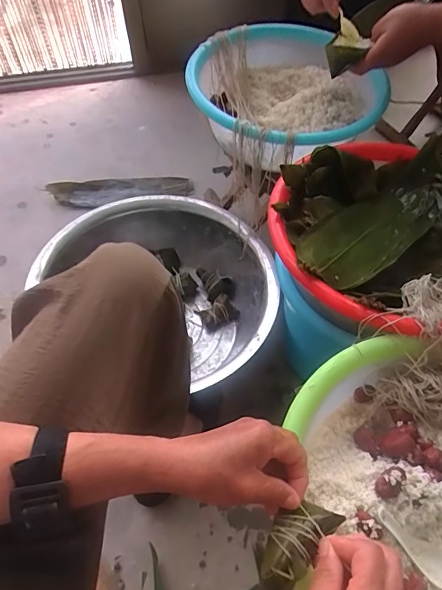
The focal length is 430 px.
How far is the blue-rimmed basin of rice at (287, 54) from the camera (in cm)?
86.3
